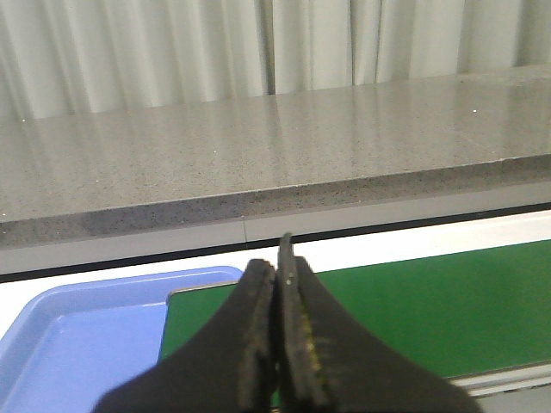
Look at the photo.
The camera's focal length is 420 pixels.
the spot at pixel (100, 311) camera range:
52.2 cm
range the blue tray at (78, 345) to the spot at pixel (383, 329):
33.5 cm
distance from camera to the spot at pixel (469, 268):
43.1 cm
depth at the green belt at (413, 301):
39.5 cm
the spot at pixel (222, 175) z-depth:
65.5 cm
the blue tray at (78, 345) depth estimate:
47.4 cm
farther object (the spot at pixel (383, 329) | the spot at pixel (359, 146)):
The spot at pixel (359, 146)
the spot at pixel (493, 346) camera distance:
33.8 cm
